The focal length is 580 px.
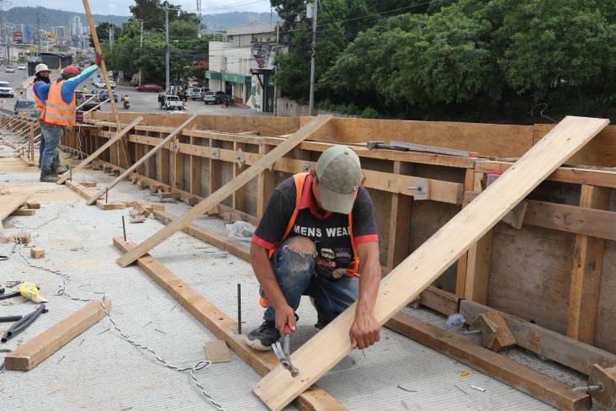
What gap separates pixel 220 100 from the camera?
61.4 meters

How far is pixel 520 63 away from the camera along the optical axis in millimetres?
21555

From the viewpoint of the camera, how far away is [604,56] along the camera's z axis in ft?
64.1

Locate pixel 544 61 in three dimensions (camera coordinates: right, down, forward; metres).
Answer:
(8.34, -5.06, 20.63)

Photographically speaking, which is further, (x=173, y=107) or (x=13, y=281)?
(x=173, y=107)

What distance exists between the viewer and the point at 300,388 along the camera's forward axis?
275 centimetres

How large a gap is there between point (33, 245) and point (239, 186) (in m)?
2.23

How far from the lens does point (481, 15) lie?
81.9 ft

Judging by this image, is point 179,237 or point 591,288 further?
point 179,237

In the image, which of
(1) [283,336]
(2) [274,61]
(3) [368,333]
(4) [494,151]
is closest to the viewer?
(3) [368,333]

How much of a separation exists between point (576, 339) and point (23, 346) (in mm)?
3087

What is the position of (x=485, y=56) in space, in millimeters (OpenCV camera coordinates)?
(7327, -6173, 24156)

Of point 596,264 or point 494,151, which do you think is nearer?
point 596,264

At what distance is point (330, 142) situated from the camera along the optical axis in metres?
5.60

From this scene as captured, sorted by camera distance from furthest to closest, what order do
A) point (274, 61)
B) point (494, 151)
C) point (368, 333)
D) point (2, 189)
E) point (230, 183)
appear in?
point (274, 61) > point (2, 189) > point (230, 183) > point (494, 151) > point (368, 333)

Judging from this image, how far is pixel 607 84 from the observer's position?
2134 centimetres

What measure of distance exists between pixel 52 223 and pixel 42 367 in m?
4.20

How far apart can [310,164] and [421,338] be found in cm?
230

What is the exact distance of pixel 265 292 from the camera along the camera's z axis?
310 centimetres

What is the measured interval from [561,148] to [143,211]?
5.46 metres

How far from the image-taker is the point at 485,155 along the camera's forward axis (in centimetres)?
427

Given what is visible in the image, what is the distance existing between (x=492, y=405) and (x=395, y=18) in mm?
31518

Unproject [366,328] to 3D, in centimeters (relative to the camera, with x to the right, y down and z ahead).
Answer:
(28, 59, 275)
